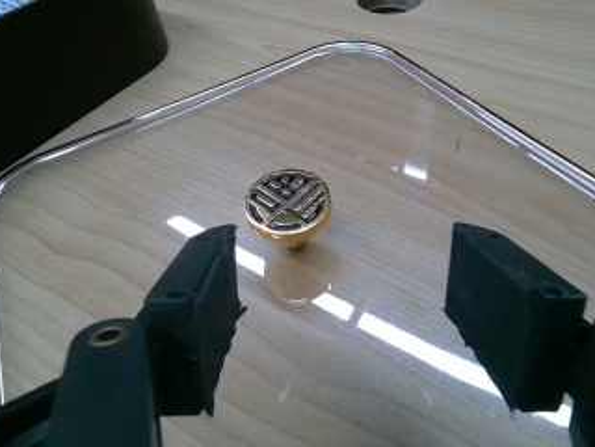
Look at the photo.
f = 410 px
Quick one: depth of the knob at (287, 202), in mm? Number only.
151
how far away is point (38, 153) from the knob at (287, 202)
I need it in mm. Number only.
168
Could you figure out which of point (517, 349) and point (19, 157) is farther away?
point (19, 157)
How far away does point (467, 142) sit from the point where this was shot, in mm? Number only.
204
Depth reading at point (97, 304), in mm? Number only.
166
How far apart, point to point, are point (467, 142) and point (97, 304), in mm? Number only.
188
